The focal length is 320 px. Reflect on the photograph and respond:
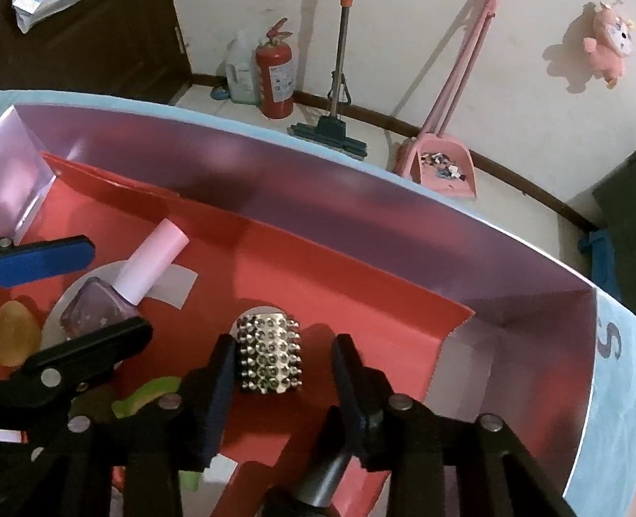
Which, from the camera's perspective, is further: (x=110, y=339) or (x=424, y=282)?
(x=424, y=282)

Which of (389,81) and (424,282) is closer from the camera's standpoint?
(424,282)

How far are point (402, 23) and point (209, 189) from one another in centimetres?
96.9

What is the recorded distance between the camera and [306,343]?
133mm

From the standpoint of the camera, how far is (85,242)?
120 mm

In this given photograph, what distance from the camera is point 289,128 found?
3.645ft

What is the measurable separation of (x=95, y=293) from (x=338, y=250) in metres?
0.11

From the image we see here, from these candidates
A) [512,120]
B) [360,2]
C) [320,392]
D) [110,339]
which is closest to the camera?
[110,339]

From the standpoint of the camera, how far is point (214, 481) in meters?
0.11

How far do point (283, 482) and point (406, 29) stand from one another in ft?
3.49

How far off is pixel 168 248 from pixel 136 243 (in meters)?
0.03

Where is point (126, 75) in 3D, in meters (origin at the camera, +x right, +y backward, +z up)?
(-0.650, -0.808, 0.652)

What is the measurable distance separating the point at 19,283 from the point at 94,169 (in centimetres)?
7.4

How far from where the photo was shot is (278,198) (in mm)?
116

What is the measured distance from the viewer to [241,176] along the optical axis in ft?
0.37

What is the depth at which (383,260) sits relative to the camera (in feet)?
0.41

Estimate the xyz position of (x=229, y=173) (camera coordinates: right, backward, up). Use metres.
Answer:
(-0.033, -0.112, 0.032)

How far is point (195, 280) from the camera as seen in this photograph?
14.1 cm

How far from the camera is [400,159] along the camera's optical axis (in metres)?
1.07

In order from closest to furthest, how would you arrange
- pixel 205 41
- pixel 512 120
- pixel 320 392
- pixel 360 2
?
pixel 320 392, pixel 360 2, pixel 512 120, pixel 205 41

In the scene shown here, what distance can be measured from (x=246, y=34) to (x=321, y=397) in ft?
4.02

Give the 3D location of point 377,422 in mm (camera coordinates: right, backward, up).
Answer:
(17, -75, -43)

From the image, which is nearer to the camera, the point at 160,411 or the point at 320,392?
the point at 160,411
